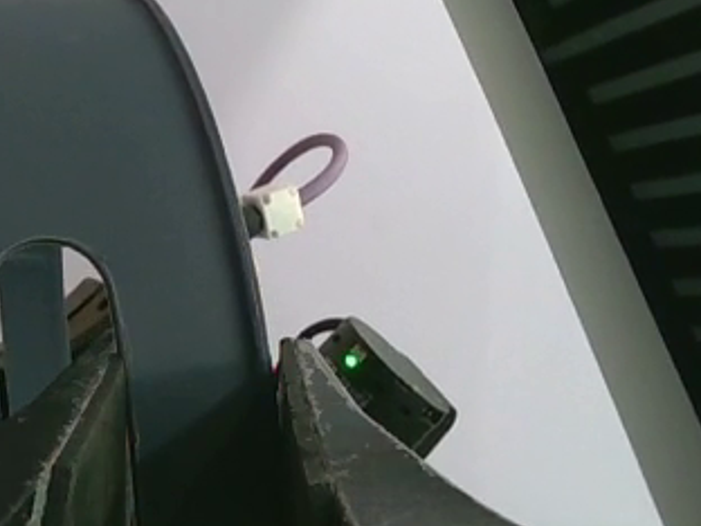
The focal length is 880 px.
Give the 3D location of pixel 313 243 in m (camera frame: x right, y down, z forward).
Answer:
(-0.040, -0.020, 0.904)

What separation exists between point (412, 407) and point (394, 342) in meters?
0.58

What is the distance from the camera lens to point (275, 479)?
129 mm

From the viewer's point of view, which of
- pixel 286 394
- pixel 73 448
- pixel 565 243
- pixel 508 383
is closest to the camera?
pixel 73 448

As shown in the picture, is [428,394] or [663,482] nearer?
[428,394]

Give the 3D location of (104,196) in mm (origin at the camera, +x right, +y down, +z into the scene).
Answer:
(-35, -9, 121)

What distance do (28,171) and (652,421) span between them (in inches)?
127.61

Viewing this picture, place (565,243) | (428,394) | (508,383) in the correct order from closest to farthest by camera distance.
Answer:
(428,394) < (508,383) < (565,243)

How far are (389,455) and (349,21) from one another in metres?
0.88

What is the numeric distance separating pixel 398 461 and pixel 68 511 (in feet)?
0.11

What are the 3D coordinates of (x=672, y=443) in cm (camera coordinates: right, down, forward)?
(109.3, 61.4, 316.5)

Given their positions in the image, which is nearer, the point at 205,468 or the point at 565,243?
the point at 205,468

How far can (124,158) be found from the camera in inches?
4.85

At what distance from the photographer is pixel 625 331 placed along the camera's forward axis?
310.4cm

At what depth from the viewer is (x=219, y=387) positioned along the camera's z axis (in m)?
0.12

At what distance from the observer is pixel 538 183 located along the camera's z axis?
2993 mm

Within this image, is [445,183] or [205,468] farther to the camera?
[445,183]

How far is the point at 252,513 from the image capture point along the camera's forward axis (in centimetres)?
12.7

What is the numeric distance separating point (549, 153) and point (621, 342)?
26.98 inches

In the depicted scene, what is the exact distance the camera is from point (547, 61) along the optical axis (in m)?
3.06

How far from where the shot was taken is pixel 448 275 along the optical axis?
3.159 feet

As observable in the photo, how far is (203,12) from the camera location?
868 millimetres
